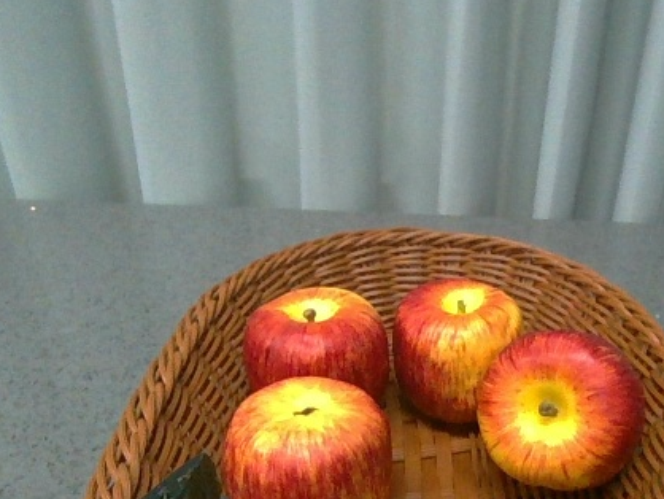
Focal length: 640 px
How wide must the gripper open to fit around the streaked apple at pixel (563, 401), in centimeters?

I'd put it at 6.8 cm.

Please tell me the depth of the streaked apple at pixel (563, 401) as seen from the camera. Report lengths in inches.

Around 10.2 in.

